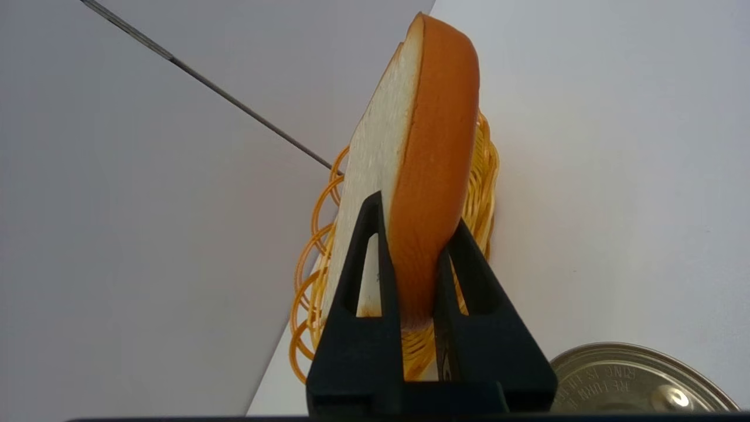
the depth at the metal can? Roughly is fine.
131 mm

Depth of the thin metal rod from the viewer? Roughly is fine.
217 mm

